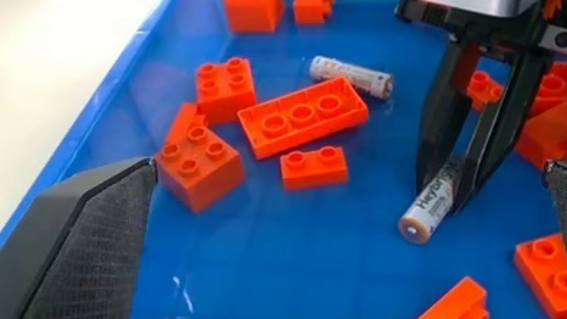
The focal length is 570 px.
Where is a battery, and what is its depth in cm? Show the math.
Pixel: (376, 82)
Edge pixels: (310, 66), (392, 88)
Apparent size = √((392 - 310)² + (88 - 66)²) = 85 px
Actual size ≈ 4.7 cm
Distance from the camera = focal length × actual size / apparent size = 570 × 4.7 / 85 = 31.5 cm
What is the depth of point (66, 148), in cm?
21.9
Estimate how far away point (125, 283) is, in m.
0.085
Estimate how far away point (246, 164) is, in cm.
27.8
